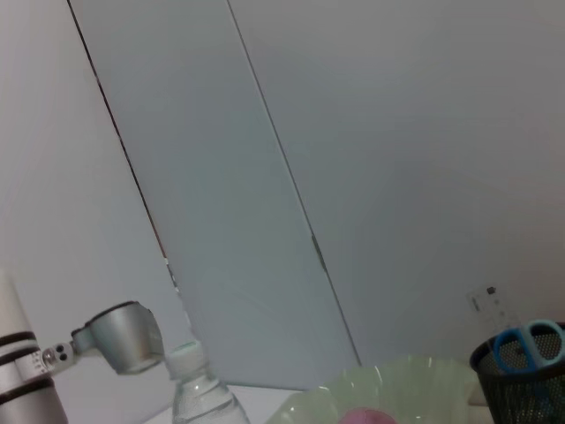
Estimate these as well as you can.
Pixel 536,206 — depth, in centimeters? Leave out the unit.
44.2
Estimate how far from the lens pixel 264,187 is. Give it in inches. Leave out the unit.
27.3
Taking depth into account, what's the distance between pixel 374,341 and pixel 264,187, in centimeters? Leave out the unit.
23.6
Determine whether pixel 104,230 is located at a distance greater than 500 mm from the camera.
Yes
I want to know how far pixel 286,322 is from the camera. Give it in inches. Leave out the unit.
29.6
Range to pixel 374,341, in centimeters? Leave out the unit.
62.9
